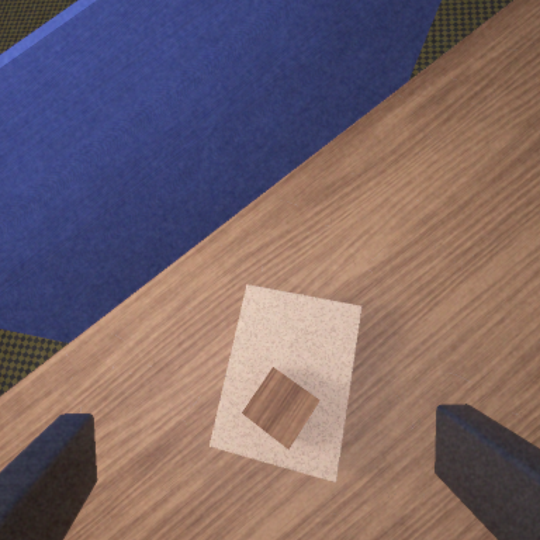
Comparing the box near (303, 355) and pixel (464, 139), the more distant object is pixel (464, 139).
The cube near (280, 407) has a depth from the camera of 29.7cm.
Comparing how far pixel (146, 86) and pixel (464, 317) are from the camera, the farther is pixel (146, 86).
